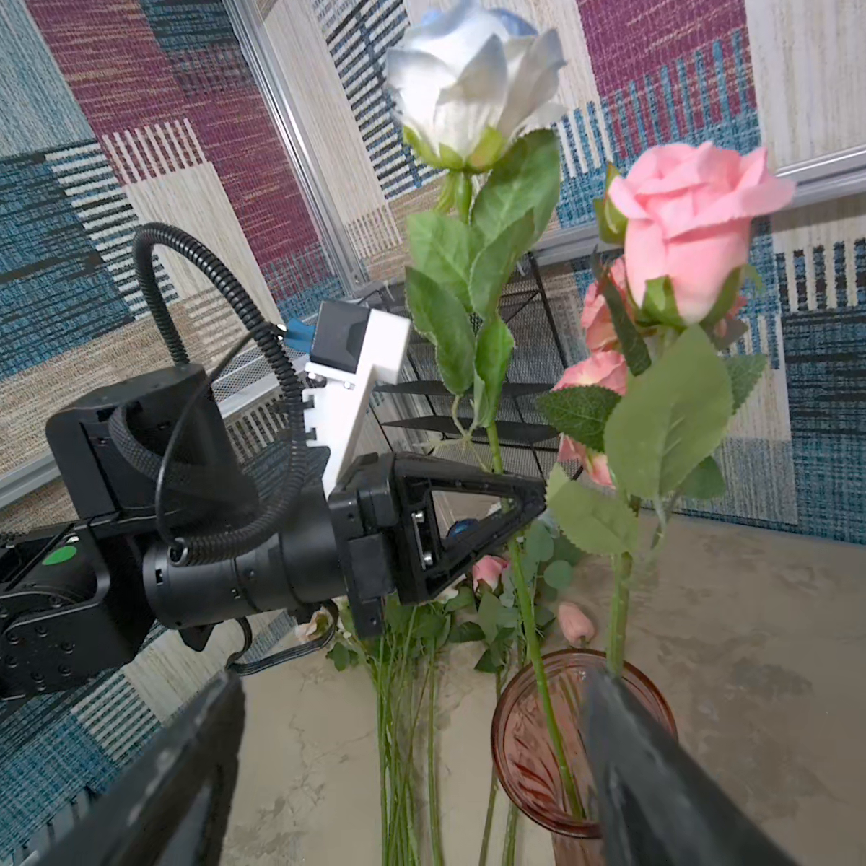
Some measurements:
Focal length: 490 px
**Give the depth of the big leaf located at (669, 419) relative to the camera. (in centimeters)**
21.1 centimetres

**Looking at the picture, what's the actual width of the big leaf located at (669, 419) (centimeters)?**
6.4 centimetres

